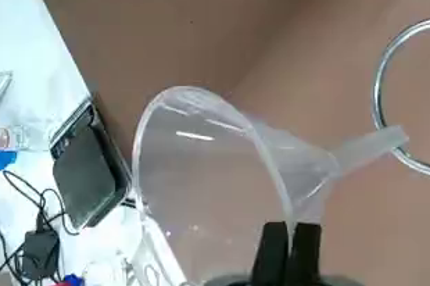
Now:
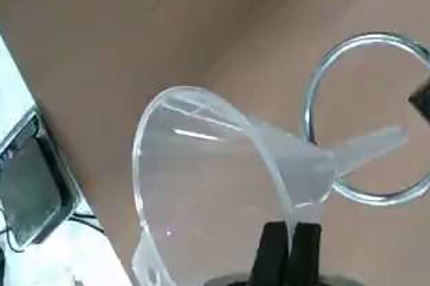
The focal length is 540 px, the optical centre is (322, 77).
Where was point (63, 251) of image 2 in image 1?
[115, 235]
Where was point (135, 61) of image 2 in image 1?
[186, 54]
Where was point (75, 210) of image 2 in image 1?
[128, 196]
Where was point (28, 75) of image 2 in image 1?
[84, 67]
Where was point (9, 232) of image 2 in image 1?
[64, 216]
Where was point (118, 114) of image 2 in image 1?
hidden
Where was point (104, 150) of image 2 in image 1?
hidden
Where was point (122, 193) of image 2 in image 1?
hidden
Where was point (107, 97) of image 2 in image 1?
[159, 88]
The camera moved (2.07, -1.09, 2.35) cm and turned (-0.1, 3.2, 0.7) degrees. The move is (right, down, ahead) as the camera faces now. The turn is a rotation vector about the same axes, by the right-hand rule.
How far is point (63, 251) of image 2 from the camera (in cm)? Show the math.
Same point in image 1: (115, 235)
Lens distortion: small
Without the rotation = (115, 235) rotated by (0.1, -3.2, -0.7) degrees = (82, 240)
Disparity in x = 82 - 63 = 19 px
Pixels from centre = 82 - 322 = -240 px
Depth = (focal length * move right - pixels from centre * move ahead) / disparity = (540 * 2.07 - (-240) * 2.35) / 19 = (1117.8 - (-564)) / 19 = 1681.8 / 19 = 88.5 cm
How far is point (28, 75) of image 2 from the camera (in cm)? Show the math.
Same point in image 1: (84, 67)
Lens distortion: small
Without the rotation = (84, 67) rotated by (0.1, -3.2, -0.7) degrees = (47, 69)
Disparity in x = 47 - 28 = 19 px
Pixels from centre = 47 - 322 = -275 px
Depth = (focal length * move right - pixels from centre * move ahead) / disparity = (540 * 2.07 - (-275) * 2.35) / 19 = (1117.8 - (-646.25)) / 19 = 1764.05 / 19 = 92.8 cm
